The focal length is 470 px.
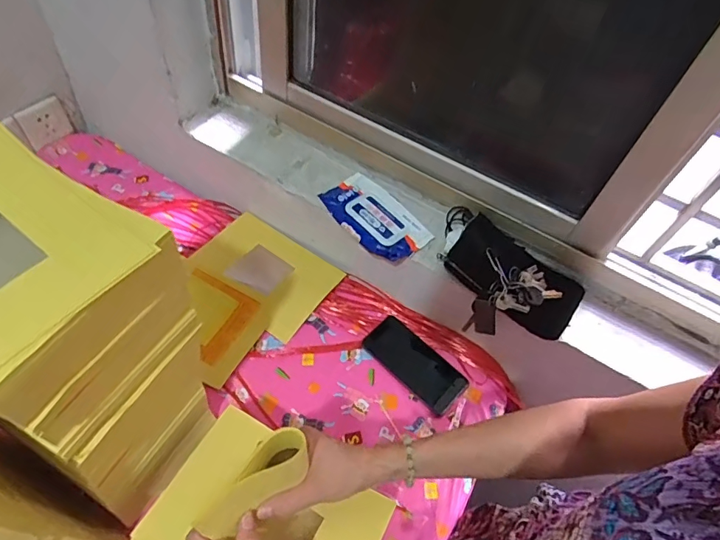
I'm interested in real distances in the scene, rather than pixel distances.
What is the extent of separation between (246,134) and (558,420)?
686 millimetres

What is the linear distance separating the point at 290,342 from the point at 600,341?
460 millimetres

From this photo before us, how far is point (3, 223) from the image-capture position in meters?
0.357

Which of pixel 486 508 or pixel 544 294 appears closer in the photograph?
pixel 486 508

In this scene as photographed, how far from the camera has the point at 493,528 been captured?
483 mm

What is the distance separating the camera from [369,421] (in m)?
0.679

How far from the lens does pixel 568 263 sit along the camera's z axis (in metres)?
0.668

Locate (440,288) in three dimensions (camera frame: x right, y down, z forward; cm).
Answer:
(12.1, 2.8, 70.6)

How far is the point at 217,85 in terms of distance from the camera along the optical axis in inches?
33.45

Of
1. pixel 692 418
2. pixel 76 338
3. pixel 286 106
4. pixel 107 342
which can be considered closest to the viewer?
pixel 692 418

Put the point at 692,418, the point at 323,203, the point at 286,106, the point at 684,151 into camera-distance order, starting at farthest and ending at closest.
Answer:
the point at 286,106 > the point at 323,203 > the point at 684,151 > the point at 692,418

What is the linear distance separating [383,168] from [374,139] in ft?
0.158

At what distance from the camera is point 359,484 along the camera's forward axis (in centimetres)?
45.0

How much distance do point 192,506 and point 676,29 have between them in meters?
0.820

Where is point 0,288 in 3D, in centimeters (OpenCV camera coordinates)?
(-25.3, 1.3, 32.8)

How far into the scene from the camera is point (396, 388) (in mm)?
710

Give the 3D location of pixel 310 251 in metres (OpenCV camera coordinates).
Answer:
(-0.088, -0.033, 0.841)

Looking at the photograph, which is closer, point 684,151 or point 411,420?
point 684,151

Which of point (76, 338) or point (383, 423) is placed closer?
point (76, 338)

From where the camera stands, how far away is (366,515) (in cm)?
50.7

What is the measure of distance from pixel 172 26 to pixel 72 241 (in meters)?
0.553

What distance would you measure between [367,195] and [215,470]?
0.443 m

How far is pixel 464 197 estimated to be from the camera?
27.50 inches
